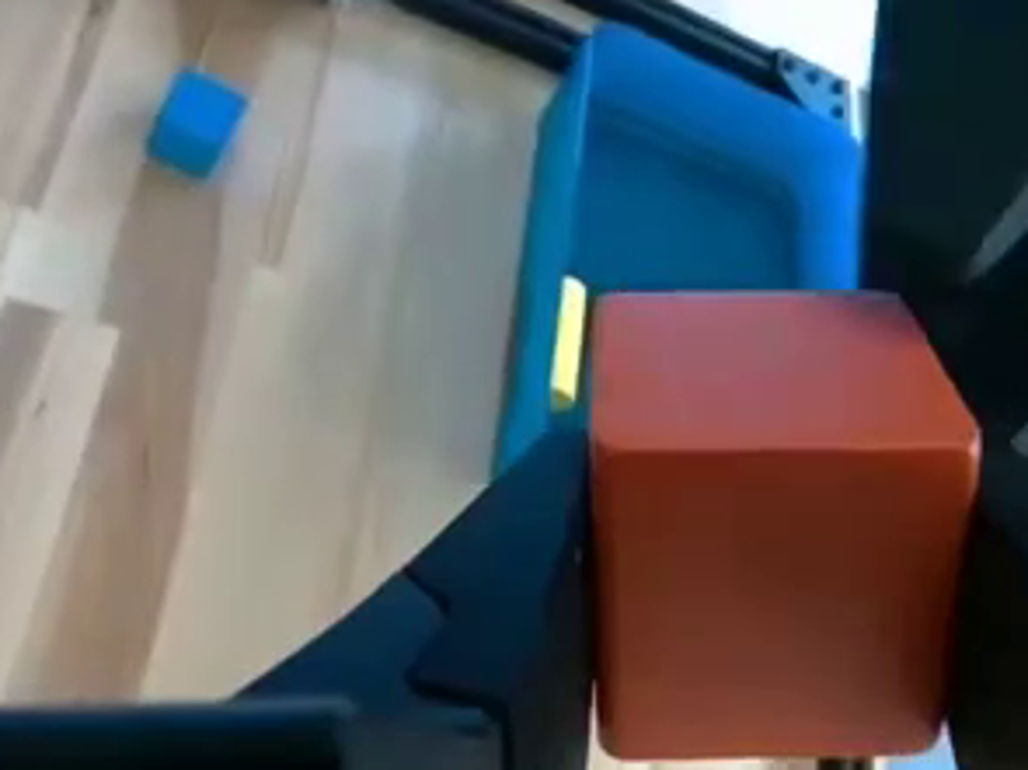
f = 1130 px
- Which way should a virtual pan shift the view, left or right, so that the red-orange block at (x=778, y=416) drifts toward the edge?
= left
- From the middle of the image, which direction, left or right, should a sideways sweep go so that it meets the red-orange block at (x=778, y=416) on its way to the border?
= right
